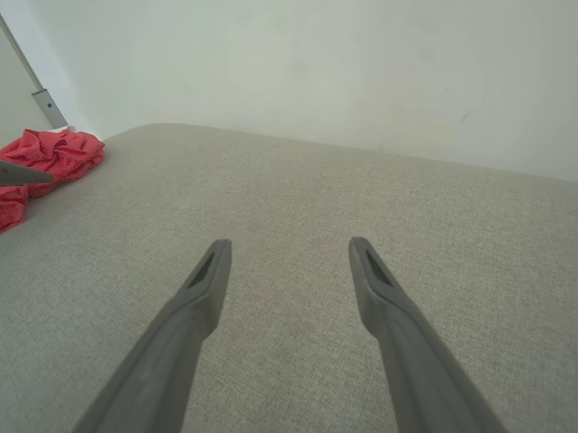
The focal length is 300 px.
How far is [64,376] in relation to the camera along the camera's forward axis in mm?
187

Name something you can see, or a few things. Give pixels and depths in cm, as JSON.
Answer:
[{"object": "pale wall", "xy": [335, 72], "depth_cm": 48.7}]

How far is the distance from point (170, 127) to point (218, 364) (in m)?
0.489

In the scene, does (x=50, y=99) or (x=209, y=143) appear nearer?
(x=209, y=143)

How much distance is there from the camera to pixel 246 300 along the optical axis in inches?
7.97

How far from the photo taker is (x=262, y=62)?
0.547 metres

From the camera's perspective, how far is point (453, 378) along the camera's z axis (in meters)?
0.058

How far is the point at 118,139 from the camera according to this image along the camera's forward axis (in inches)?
20.77

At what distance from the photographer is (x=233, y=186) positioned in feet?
1.051

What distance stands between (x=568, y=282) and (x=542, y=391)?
0.268 ft

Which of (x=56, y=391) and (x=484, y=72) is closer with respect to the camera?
(x=56, y=391)

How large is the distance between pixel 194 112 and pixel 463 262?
2.244 ft

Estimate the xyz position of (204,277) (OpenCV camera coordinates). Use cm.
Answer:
(-2.6, 1.9, 9.1)

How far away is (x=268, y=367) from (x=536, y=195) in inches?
10.59

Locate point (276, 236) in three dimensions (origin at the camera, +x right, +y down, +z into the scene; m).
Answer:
(-0.011, 0.017, 0.247)

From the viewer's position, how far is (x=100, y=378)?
0.594 feet

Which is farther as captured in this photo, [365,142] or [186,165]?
[365,142]

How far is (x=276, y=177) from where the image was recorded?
325 millimetres
